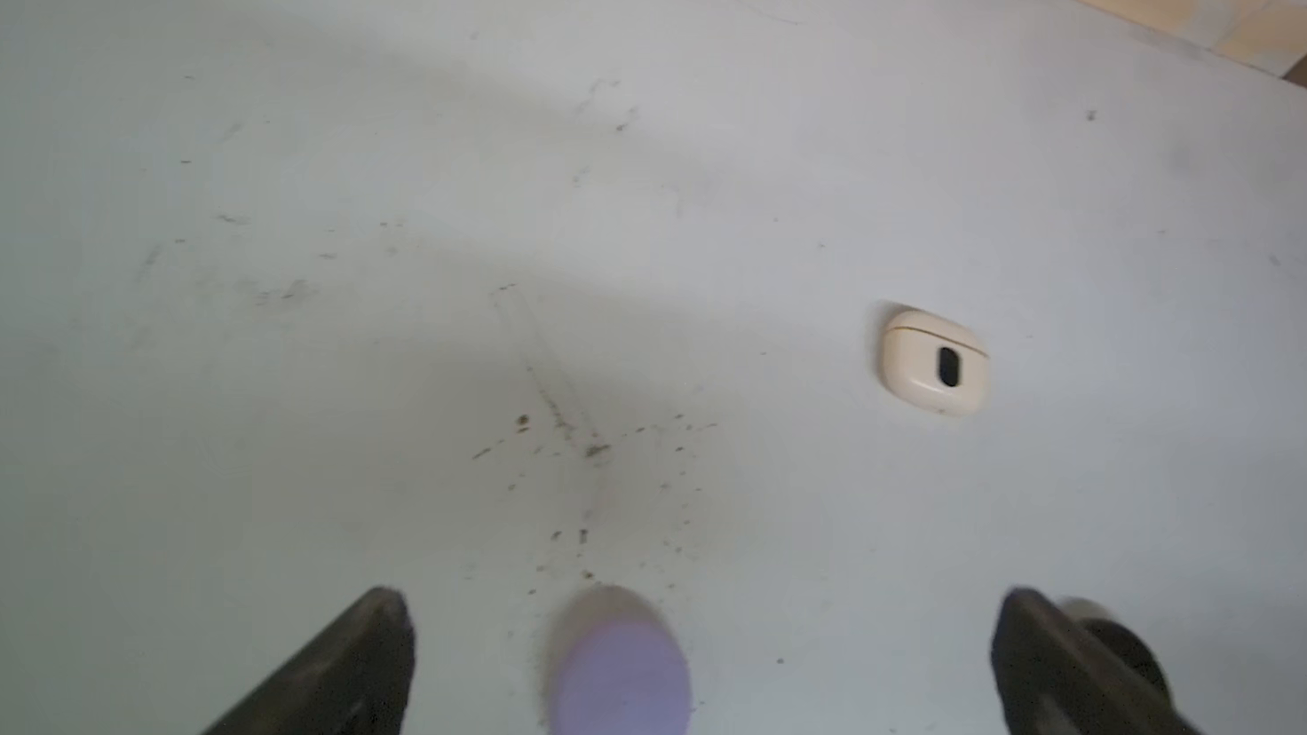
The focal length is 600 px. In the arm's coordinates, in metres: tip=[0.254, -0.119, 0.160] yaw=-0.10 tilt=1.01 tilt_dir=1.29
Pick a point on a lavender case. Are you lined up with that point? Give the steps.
Lavender case: at (621, 691)
Going straight down, the gripper lands at: (593, 644)
Error right in the image: about 0.010 m
Error up in the image: about -0.013 m
Image right, in the arm's axes = (cos(yaw), sin(yaw)) = (cos(-0.10), sin(-0.10)) = (0.995, -0.100)
Image up, in the arm's axes = (-sin(yaw), cos(yaw)) = (0.100, 0.995)
Move = error right * image right + error up * image up = 0.010 * (0.995, -0.100) + (-0.013) * (0.100, 0.995) = (0.009, -0.014) m
New position = tip + move = (0.254, -0.119) + (0.009, -0.014) = (0.263, -0.133) m
Length of the move = sqrt(0.009^2 + (-0.014)^2) = 0.017 m
Lined up (within 0.02 m)? 0.017 < 0.02, so yes
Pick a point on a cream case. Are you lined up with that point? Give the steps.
Cream case: at (934, 359)
Going straight down, the gripper lands at: (593, 644)
Error right in the image: about 0.152 m
Error up in the image: about 0.110 m
Image right, in the arm's axes = (cos(yaw), sin(yaw)) = (cos(-0.10), sin(-0.10)) = (0.995, -0.100)
Image up, in the arm's axes = (-sin(yaw), cos(yaw)) = (0.100, 0.995)
Move = error right * image right + error up * image up = 0.152 * (0.995, -0.100) + 0.110 * (0.100, 0.995) = (0.162, 0.094) m
New position = tip + move = (0.254, -0.119) + (0.162, 0.094) = (0.416, -0.025) m
Length of the move = sqrt(0.162^2 + 0.094^2) = 0.187 m
Lined up (within 0.02 m)? 0.187 >= 0.02, so no
